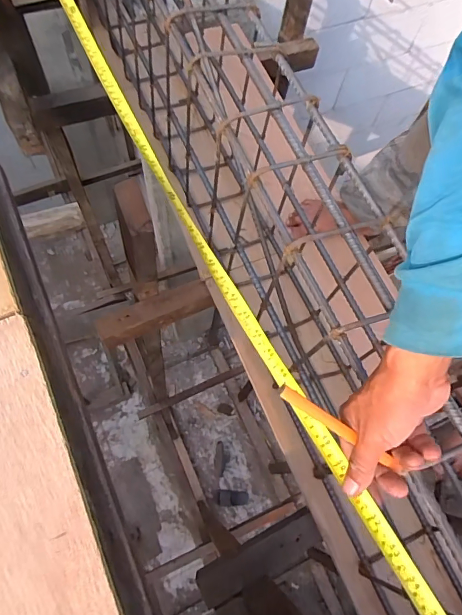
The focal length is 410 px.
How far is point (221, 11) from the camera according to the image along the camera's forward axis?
62.2 centimetres

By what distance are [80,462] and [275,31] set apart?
1.431 metres

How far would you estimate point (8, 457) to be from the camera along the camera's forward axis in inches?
10.98

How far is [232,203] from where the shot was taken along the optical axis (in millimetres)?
913

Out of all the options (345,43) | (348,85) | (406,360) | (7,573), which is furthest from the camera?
(348,85)

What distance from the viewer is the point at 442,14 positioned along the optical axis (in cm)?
156.2

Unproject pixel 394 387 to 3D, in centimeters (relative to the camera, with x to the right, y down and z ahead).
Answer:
(13.0, 6.4, 32.4)

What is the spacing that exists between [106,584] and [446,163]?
1.158 feet

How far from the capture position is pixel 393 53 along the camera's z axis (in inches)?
66.07

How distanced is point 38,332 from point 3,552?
16.8 centimetres

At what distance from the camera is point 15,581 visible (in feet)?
0.825

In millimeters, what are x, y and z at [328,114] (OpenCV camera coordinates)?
(463, -917, 1930)

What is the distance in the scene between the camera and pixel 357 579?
2.182 ft

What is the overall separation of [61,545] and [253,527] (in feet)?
4.863

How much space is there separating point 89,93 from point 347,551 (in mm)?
1163

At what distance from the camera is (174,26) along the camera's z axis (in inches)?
24.17

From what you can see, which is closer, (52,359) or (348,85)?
(52,359)

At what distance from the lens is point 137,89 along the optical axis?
1.007m

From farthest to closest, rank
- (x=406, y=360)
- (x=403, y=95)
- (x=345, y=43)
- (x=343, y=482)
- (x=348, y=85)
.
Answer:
(x=403, y=95) → (x=348, y=85) → (x=345, y=43) → (x=343, y=482) → (x=406, y=360)

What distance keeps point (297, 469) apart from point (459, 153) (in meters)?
0.587

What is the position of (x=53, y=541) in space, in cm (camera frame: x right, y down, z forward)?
(-11.4, 15.0, 26.1)

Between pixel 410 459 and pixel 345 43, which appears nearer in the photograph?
pixel 410 459

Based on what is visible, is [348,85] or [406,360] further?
[348,85]
